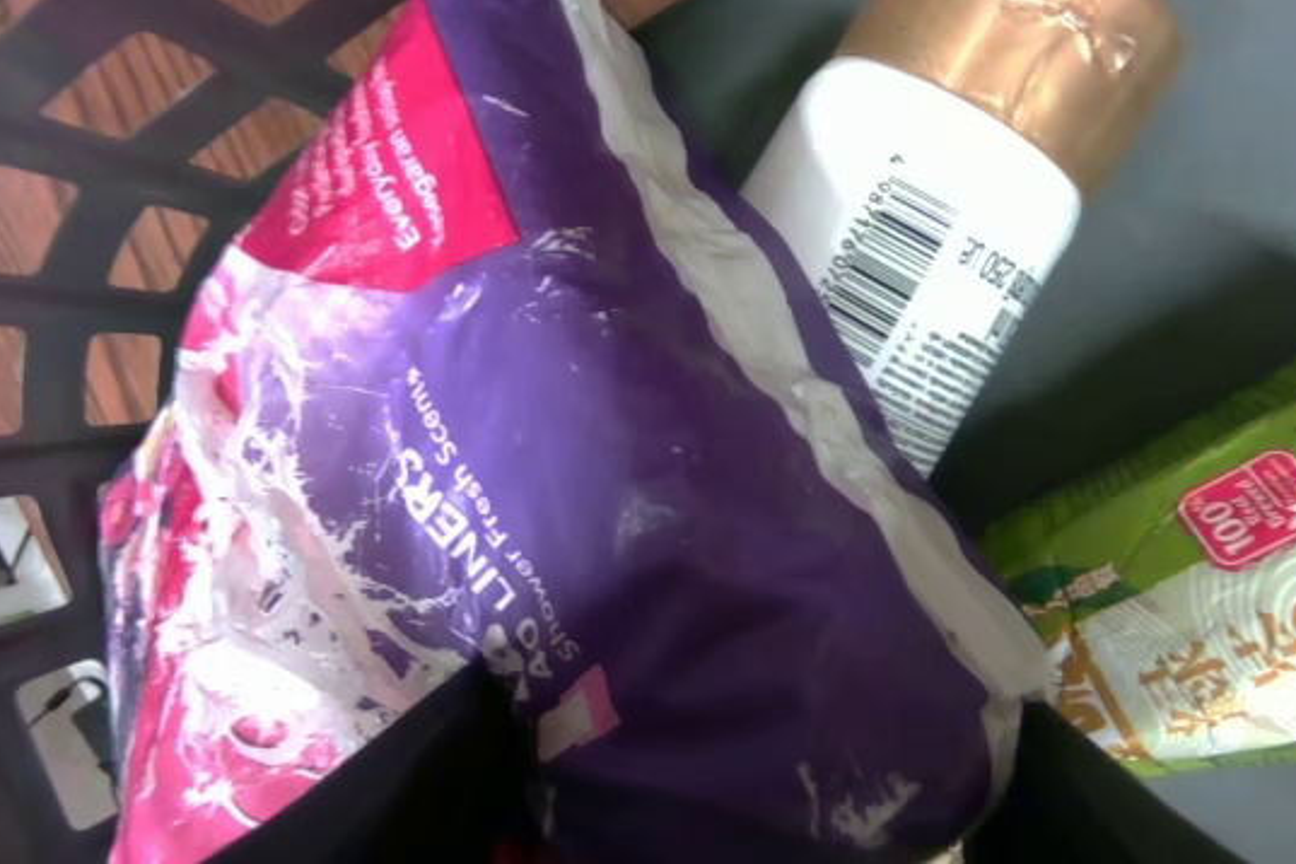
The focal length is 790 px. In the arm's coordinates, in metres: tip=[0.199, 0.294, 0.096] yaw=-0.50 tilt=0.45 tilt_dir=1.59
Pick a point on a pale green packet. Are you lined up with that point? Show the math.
Pale green packet: at (1248, 578)
Going straight down, the gripper lands at: (710, 709)
Offset right in the image ≈ 0.064 m
Offset up in the image ≈ 0.016 m
Image right, in the arm's axes = (cos(yaw), sin(yaw)) = (cos(-0.50), sin(-0.50)) = (0.878, -0.479)
Image up, in the arm's axes = (-sin(yaw), cos(yaw)) = (0.479, 0.878)
Move = offset right · image right + offset up · image up = 0.064 · (0.878, -0.479) + 0.016 · (0.479, 0.878) = (0.064, -0.017) m
Target = tip + move = (0.199, 0.294) + (0.064, -0.017) = (0.263, 0.277) m
Length of the move = √(0.064² + (-0.017)²) = 0.066 m
Lined up (within 0.02 m)? 0.066 ≥ 0.02, so no
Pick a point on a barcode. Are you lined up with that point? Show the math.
Barcode: at (894, 247)
Going straight down, the gripper lands at: (710, 709)
Offset right in the image ≈ 0.020 m
Offset up in the image ≈ 0.060 m
Image right, in the arm's axes = (cos(yaw), sin(yaw)) = (cos(-0.50), sin(-0.50)) = (0.878, -0.479)
Image up, in the arm's axes = (-sin(yaw), cos(yaw)) = (0.479, 0.878)
Move = offset right · image right + offset up · image up = 0.020 · (0.878, -0.479) + 0.060 · (0.479, 0.878) = (0.046, 0.043) m
Target = tip + move = (0.199, 0.294) + (0.046, 0.043) = (0.245, 0.337) m
Length of the move = √(0.046² + 0.043²) = 0.063 m
Lined up (within 0.02 m)? 0.063 ≥ 0.02, so no
